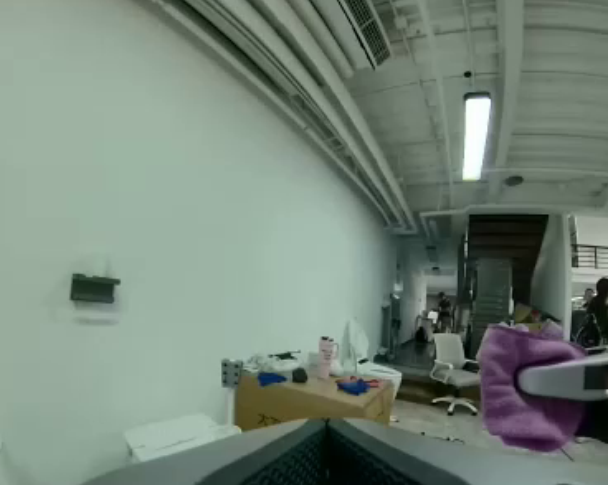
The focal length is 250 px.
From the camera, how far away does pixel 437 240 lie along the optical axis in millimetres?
3799

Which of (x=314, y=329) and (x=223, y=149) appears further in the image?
(x=314, y=329)

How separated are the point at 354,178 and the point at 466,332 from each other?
235.1 centimetres

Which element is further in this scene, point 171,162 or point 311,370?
point 311,370

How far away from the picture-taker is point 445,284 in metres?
3.616

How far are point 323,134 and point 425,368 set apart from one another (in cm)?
270.9

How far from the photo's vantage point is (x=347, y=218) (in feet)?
7.868

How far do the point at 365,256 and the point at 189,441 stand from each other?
2403 millimetres

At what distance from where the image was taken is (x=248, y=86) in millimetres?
1409

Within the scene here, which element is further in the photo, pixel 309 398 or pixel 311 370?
pixel 311 370

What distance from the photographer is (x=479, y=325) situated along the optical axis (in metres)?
2.428

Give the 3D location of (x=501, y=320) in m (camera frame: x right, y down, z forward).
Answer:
(2.314, 0.821, 2.307)

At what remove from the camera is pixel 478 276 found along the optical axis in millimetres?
2658

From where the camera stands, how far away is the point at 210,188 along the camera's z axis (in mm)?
1172

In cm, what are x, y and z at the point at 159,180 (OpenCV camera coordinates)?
(-57.4, -26.4, 95.6)

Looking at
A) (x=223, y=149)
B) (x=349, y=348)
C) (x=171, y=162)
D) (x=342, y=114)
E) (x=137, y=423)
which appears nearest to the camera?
(x=137, y=423)

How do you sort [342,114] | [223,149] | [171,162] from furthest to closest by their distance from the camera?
[342,114]
[223,149]
[171,162]

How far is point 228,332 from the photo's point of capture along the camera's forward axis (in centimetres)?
117.3

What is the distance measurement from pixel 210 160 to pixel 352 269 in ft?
5.516

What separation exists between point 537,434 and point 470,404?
2.494m

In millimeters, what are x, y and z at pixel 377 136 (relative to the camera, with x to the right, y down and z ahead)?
(672, -1031, 2306)

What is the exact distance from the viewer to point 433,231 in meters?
3.632

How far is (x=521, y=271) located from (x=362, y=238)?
8.489 ft
